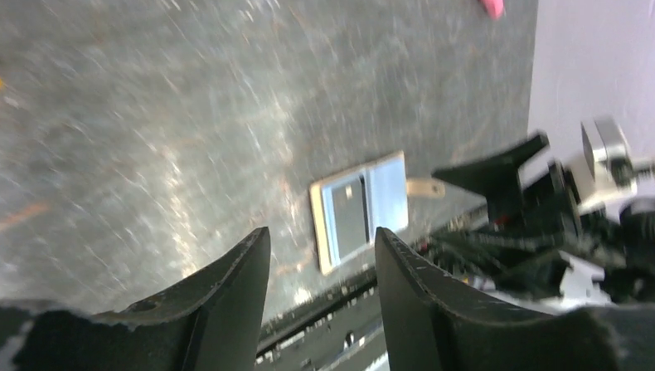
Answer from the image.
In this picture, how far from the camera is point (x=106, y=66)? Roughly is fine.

roughly 24 centimetres

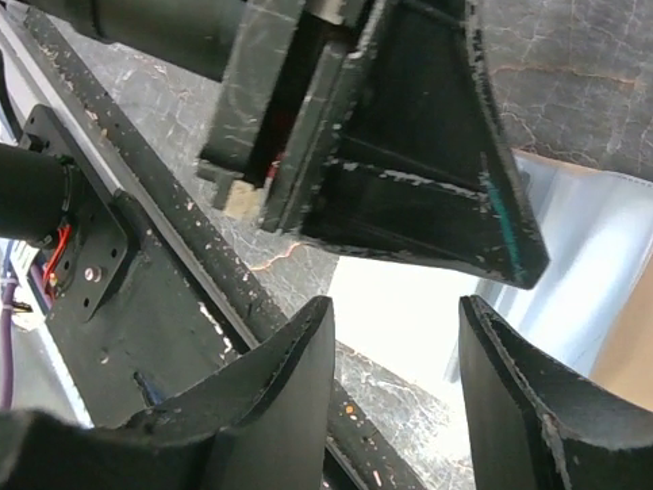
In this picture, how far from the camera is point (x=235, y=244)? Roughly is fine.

roughly 33 centimetres

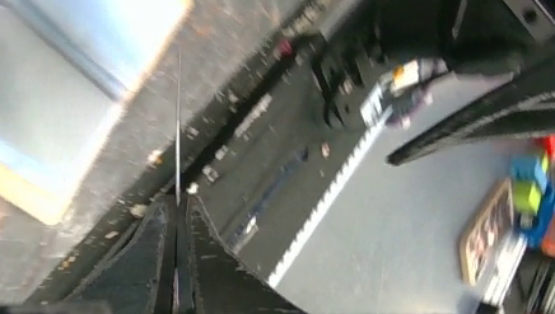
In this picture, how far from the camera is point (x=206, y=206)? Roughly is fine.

roughly 37 centimetres

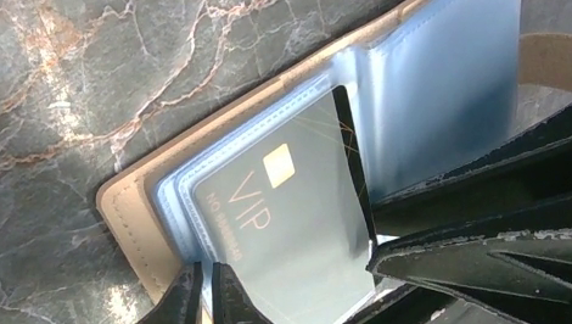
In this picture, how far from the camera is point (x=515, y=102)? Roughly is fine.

roughly 22 centimetres

